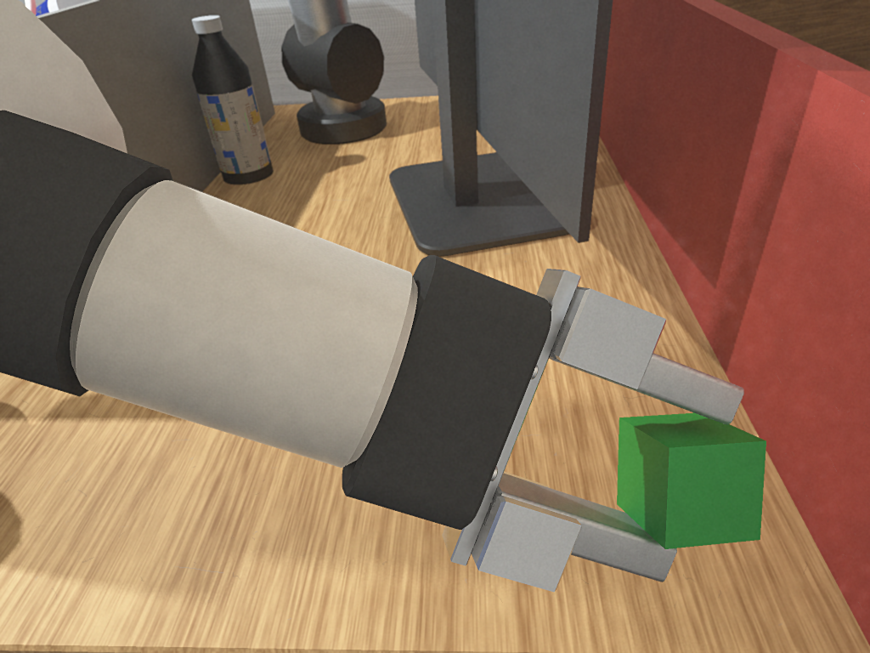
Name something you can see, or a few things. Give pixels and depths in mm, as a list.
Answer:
- bottle (229, 106): 679 mm
- block (691, 479): 187 mm

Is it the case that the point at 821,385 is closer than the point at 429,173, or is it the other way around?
the point at 821,385

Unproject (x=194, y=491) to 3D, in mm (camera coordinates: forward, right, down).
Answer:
(351, -144, 99)

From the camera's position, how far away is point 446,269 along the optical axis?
17.1 cm

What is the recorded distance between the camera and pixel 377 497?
17.4 cm

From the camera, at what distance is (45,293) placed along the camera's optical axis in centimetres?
13.4

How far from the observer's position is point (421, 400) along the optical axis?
0.170 meters

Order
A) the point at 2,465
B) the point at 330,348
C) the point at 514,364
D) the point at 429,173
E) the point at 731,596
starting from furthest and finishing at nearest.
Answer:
the point at 429,173, the point at 2,465, the point at 731,596, the point at 514,364, the point at 330,348

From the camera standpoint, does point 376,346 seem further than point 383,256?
No

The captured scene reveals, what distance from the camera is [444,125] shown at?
59.7cm

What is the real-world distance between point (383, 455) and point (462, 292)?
5.3 cm

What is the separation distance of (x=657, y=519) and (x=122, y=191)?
18.6cm

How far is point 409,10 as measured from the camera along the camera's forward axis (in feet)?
3.464

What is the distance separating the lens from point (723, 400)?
191mm

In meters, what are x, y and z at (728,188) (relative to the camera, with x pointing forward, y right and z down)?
(0.387, 0.195, -0.092)

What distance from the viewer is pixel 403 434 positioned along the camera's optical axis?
0.170m

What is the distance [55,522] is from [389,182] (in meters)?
0.497

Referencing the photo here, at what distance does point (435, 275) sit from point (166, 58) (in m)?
0.632
